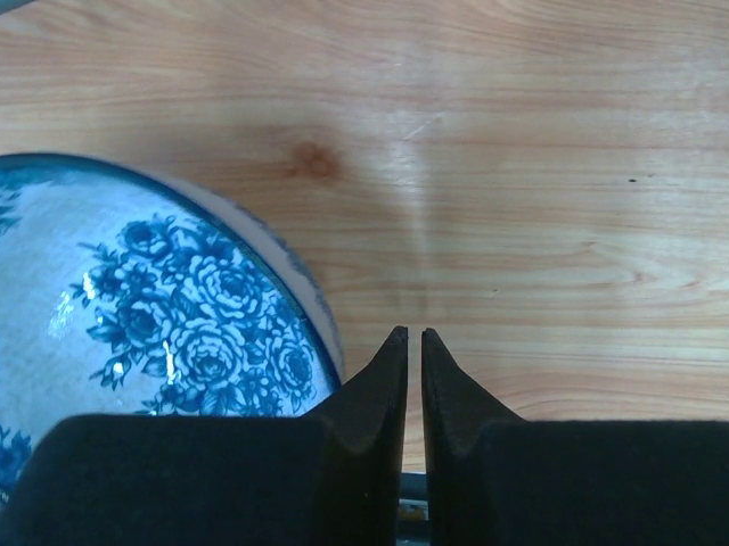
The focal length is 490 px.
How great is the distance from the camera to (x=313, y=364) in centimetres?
13.4

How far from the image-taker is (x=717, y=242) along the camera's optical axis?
0.13 meters

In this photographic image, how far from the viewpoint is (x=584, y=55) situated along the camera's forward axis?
120 millimetres

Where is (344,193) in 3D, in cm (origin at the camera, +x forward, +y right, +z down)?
(15.0, -0.6, -2.4)

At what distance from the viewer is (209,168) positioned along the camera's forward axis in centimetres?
15.8

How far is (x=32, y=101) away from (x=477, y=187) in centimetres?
14.2

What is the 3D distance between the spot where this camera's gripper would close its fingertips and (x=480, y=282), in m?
0.03

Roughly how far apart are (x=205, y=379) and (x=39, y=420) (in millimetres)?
50

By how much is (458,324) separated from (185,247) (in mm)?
83

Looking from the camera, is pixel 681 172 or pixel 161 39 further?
pixel 161 39

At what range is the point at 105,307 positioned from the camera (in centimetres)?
14.5

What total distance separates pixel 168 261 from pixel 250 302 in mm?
24

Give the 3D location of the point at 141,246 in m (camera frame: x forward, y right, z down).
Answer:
(0.135, -0.058, -0.007)

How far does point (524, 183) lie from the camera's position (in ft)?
0.44

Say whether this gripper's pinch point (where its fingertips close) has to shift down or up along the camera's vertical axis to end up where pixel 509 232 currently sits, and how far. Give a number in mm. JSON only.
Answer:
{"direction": "up", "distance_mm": 32}

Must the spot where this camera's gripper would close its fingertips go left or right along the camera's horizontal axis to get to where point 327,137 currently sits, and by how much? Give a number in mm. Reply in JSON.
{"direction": "left", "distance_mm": 25}

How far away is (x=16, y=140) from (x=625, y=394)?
21.5 cm

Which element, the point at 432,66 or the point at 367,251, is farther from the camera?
the point at 367,251

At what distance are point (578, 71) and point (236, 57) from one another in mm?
94

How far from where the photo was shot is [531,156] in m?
0.13

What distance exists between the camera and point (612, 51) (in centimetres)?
11.8

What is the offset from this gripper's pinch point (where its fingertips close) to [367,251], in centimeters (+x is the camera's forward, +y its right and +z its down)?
(0.6, -1.3, -2.7)

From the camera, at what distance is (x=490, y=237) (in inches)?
5.63

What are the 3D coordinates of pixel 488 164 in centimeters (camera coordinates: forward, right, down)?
(13.6, 3.5, -3.1)
